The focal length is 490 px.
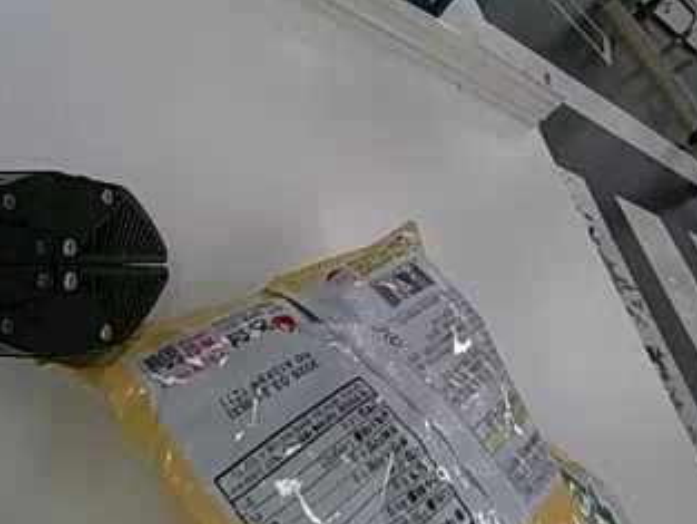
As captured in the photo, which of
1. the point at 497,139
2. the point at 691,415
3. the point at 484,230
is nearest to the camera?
the point at 484,230

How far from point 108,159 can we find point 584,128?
379.7cm

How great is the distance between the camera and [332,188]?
0.327 meters

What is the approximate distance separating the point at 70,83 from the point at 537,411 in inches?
13.55

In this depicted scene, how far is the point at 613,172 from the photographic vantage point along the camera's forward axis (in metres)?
3.324

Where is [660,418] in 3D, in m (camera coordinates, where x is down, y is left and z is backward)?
(0.128, -0.255, -0.412)

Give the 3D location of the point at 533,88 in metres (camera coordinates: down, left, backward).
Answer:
(-0.202, -0.213, -0.574)

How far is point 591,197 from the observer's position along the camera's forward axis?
2854 millimetres

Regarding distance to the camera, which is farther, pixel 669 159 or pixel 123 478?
pixel 669 159

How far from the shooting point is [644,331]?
7.668 ft

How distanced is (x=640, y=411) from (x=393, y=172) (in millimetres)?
275

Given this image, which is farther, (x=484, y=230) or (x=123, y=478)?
(x=484, y=230)

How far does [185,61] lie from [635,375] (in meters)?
0.434

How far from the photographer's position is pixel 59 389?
0.552 ft

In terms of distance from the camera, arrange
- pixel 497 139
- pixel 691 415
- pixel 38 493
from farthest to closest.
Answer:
1. pixel 691 415
2. pixel 497 139
3. pixel 38 493

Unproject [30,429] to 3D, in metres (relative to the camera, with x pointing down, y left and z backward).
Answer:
(0.057, 0.109, -0.158)

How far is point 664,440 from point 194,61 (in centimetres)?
45.5

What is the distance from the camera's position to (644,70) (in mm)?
6352

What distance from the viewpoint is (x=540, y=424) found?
0.322m

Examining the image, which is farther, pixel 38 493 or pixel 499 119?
pixel 499 119

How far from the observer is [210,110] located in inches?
11.73

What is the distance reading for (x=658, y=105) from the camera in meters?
5.615

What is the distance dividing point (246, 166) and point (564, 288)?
301 millimetres
